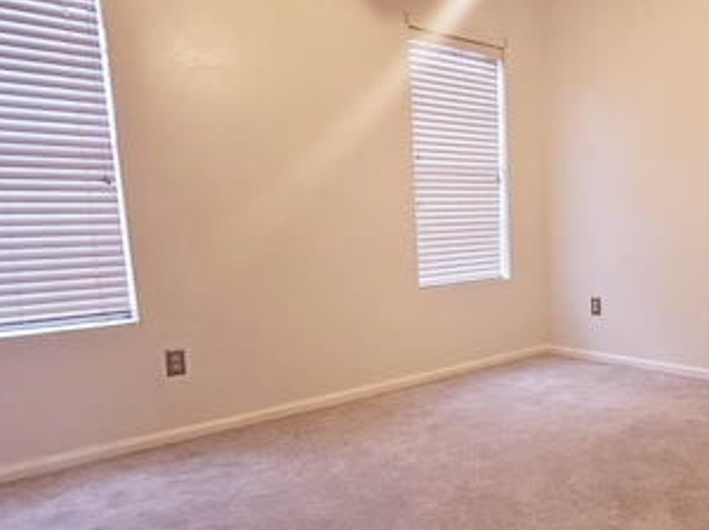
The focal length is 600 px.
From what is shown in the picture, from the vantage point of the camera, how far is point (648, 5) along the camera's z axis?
11.3 ft

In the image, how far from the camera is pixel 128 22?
293 cm

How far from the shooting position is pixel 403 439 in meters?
2.68

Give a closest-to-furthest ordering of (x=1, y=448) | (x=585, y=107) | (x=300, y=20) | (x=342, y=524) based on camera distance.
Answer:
(x=342, y=524)
(x=1, y=448)
(x=300, y=20)
(x=585, y=107)

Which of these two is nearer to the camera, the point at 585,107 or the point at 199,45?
the point at 199,45

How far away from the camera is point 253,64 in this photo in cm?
319

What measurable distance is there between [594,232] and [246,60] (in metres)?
2.30

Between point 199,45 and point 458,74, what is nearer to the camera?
point 199,45

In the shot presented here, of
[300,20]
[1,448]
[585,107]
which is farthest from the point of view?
[585,107]

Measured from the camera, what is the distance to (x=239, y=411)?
315 cm

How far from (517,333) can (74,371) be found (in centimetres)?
262

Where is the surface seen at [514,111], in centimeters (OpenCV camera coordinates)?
(112, -102, 405)

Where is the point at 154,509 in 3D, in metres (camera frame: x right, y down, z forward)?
(-0.67, 0.87, 2.25)

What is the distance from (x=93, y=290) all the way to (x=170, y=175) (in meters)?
0.60

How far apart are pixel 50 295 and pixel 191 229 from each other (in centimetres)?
61

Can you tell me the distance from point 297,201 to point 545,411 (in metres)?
1.67

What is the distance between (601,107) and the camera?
3767 mm

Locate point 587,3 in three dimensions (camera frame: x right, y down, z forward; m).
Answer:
(1.54, -1.68, 3.83)

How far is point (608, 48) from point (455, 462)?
2.84m

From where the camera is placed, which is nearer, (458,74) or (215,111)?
(215,111)

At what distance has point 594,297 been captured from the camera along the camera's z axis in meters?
3.86

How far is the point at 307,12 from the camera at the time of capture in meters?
3.31

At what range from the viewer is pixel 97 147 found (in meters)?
2.89
